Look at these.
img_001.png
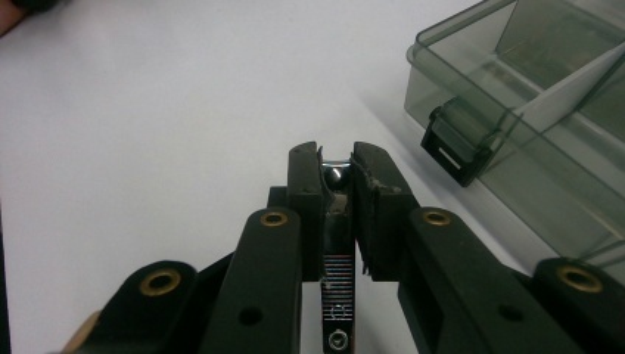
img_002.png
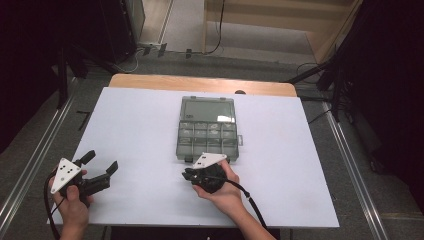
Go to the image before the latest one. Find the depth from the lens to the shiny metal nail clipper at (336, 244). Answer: 10cm
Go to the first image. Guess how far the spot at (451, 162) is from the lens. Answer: 13cm
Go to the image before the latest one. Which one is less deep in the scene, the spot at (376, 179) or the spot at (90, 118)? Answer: the spot at (376, 179)
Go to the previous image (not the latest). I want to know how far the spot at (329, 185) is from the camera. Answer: 10cm
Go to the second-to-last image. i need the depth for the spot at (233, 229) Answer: 14cm
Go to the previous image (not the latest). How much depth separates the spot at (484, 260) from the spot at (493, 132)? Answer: 5cm
